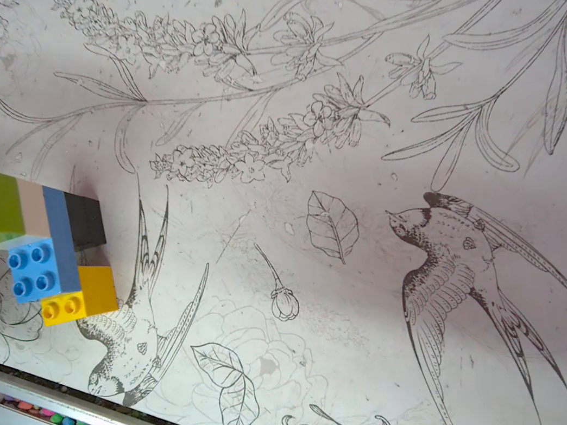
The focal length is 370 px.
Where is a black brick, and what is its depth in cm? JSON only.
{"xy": [85, 221], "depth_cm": 26.2}
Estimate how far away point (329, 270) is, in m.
0.250
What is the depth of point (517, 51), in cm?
23.3
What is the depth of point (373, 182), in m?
0.247
